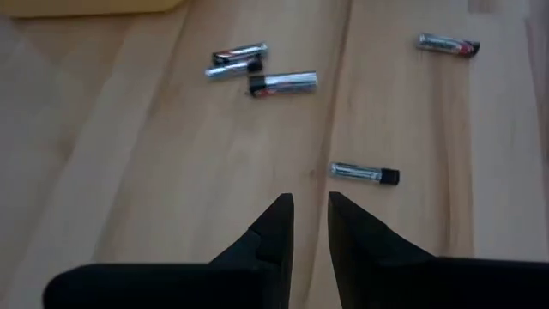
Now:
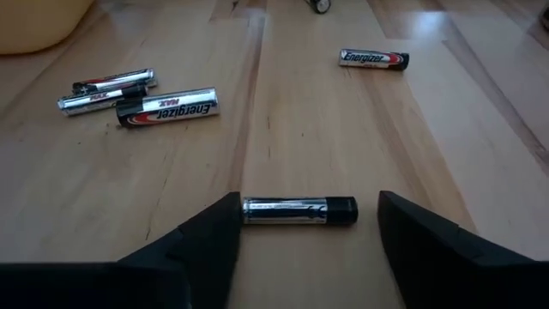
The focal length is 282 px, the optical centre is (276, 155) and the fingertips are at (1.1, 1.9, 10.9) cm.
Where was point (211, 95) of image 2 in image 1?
[313, 78]
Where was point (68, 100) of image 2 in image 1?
[212, 70]
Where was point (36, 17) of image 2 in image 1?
out of view
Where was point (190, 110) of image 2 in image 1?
[297, 89]
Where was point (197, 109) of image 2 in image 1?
[302, 89]
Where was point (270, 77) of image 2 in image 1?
[355, 56]
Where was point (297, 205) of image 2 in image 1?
[363, 172]
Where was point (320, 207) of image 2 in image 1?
[377, 174]
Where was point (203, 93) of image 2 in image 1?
[307, 76]
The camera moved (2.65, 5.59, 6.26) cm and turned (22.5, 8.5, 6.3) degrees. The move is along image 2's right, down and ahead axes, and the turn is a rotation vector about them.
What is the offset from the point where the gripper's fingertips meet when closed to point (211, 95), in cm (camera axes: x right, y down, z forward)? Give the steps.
Match in image 1: (313, 78)
Lens distortion: small
Without the rotation = (313, 78) rotated by (-22.5, -8.5, -6.3) degrees = (268, 190)
Shift in y = 190 - 95 = 95 px
Pixels from centre = 190 - 155 = 35 px
Depth = (focal length * move down - pixels from centre * move ahead) / shift = (282 * 5.59 - 35 * 6.26) / 95 = (1576.38 - 219.1) / 95 = 1357.28 / 95 = 14.3 cm
Right of the camera = (x - centre x) * depth / focal length = (211 - 276) * 14.3 / 282 = -3.3 cm
Down from the camera = (y - centre y) * depth / focal length = (95 - 155) * 14.3 / 282 = -3.0 cm
From the fingertips = (right, down, depth) - fingertips = (-3.3, -3.0, 14.3) - (1.1, 1.9, 10.9) = (-4.4, -4.9, 3.4) cm
Between the fingers? no
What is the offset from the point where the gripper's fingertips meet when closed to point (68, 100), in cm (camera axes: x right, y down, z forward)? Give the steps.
Match in image 1: (212, 70)
Lens distortion: small
Without the rotation = (212, 70) rotated by (-22.5, -8.5, -6.3) degrees = (166, 192)
Shift in x = 166 - 68 = 98 px
Pixels from centre = 166 - 276 = -110 px
Depth = (focal length * move right - pixels from centre * move ahead) / shift = (282 * 2.65 - (-110) * 6.26) / 98 = (747.3 - (-688.6)) / 98 = 1435.9 / 98 = 14.7 cm
Right of the camera ≈ -11.0 cm
Down from the camera ≈ -2.9 cm
From the fingertips = (right, down, depth) - fingertips = (-11.0, -2.9, 14.7) - (1.1, 1.9, 10.9) = (-12.1, -4.8, 3.8) cm
Between the fingers? no
